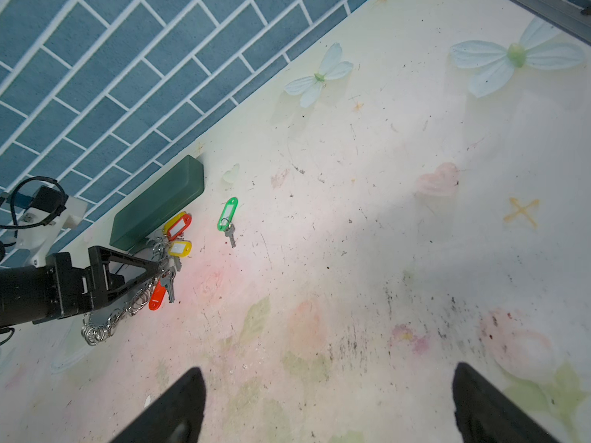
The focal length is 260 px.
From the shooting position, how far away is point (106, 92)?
18.74 inches

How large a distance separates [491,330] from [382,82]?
277mm

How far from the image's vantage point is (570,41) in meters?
0.20

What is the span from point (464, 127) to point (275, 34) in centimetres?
35.7

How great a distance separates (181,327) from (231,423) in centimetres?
13.4

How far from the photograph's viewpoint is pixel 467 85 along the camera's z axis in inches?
9.60

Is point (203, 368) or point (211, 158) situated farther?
point (211, 158)

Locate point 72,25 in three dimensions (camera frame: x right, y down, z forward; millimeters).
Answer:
(-301, -251, 405)

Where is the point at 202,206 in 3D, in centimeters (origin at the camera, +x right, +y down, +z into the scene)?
(-14.1, -2.1, 42.3)

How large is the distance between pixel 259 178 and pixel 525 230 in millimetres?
301

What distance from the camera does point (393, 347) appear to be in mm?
190

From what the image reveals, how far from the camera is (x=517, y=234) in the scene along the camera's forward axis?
171 millimetres

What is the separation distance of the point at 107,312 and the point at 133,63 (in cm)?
37.3

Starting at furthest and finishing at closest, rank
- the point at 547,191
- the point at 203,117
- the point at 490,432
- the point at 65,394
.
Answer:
the point at 203,117, the point at 65,394, the point at 547,191, the point at 490,432

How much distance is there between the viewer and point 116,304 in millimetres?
439

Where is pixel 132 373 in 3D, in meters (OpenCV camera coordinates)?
(-0.206, 0.184, 0.353)

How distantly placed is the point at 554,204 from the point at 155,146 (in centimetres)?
62.9

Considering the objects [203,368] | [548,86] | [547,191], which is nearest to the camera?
[547,191]

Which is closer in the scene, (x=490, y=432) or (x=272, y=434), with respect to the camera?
(x=490, y=432)

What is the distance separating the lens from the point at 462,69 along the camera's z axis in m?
0.26

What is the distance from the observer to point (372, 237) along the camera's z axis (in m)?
0.24

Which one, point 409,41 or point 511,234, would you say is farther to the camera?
point 409,41

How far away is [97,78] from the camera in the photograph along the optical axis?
18.03 inches
